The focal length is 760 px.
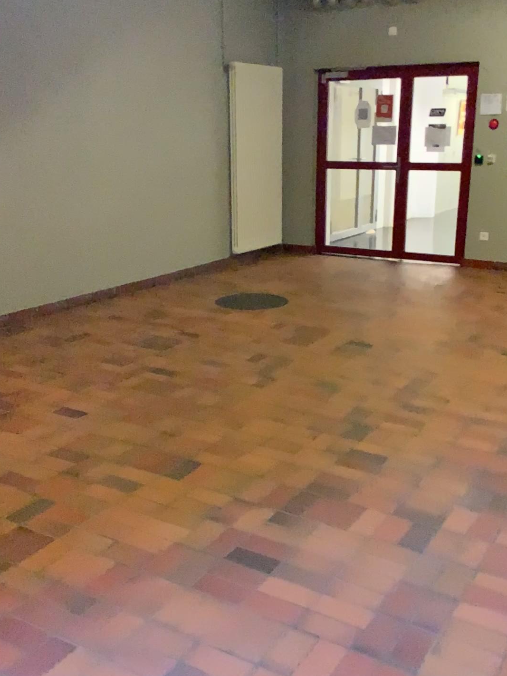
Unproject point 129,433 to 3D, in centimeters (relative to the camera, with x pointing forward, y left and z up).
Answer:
(386, 63, -49)

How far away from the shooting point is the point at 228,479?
3361 mm

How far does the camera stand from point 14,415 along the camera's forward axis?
4.10 meters

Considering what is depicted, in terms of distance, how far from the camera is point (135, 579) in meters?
2.62

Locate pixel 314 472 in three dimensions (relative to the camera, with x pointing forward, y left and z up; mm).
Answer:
(3433, -276, -615)

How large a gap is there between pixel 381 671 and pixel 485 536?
2.96ft

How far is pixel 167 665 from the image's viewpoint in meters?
2.20

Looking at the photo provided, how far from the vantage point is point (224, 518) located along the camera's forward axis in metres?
3.02

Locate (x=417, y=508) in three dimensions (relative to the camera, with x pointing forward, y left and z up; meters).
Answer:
(3.10, -0.68, -0.70)

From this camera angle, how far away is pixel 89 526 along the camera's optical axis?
2970mm

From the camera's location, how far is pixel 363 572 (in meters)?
2.66

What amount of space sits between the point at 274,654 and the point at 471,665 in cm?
57

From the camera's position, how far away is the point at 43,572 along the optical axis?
8.73 ft

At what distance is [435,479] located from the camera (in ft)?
11.0
